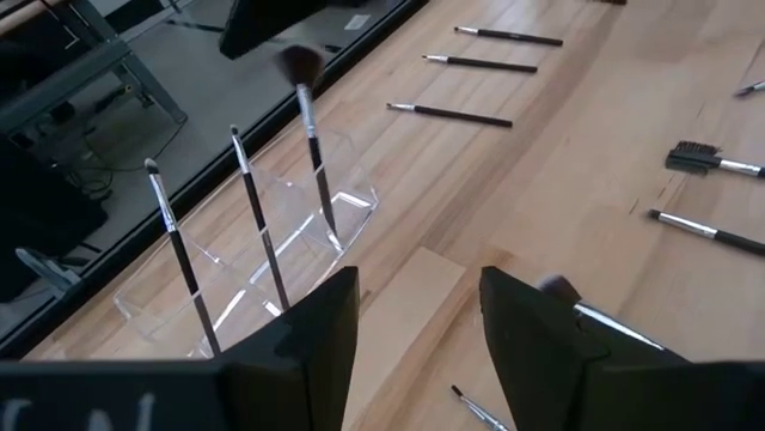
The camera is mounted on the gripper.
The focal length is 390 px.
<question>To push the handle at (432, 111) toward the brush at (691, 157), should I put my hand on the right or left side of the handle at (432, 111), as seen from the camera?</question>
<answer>Left.</answer>
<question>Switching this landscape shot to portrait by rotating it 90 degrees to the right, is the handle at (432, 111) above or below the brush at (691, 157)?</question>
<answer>Above.</answer>
